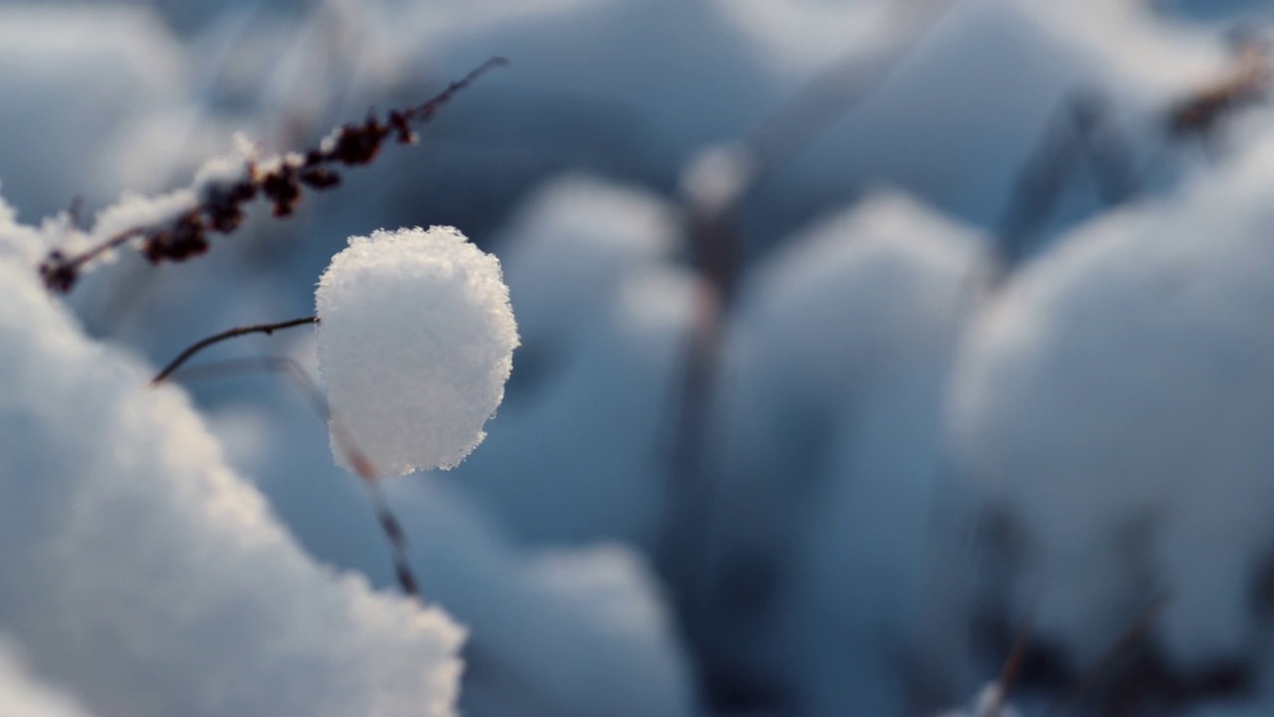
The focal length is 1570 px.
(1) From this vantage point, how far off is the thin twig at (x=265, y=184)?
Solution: 201mm
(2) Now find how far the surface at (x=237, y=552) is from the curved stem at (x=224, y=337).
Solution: 27mm
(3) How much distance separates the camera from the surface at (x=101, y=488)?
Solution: 189mm
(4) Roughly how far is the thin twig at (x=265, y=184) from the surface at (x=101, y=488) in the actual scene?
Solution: 43mm
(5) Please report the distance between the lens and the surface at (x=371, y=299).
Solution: 175mm
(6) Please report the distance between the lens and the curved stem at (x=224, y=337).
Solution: 196mm
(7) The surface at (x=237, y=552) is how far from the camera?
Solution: 197mm
